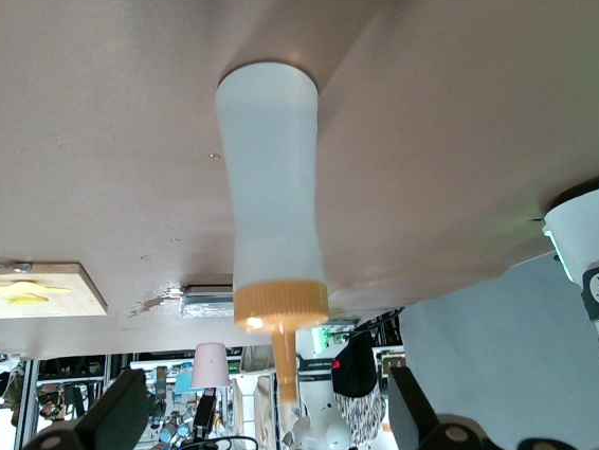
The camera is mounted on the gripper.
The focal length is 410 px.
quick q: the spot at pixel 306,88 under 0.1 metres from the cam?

No

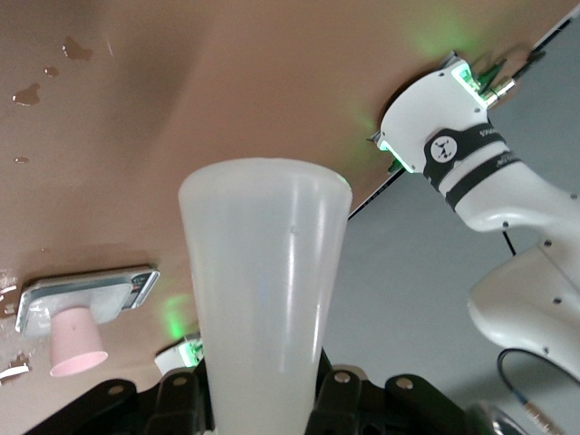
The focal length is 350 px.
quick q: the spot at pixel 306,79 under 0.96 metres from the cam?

Yes

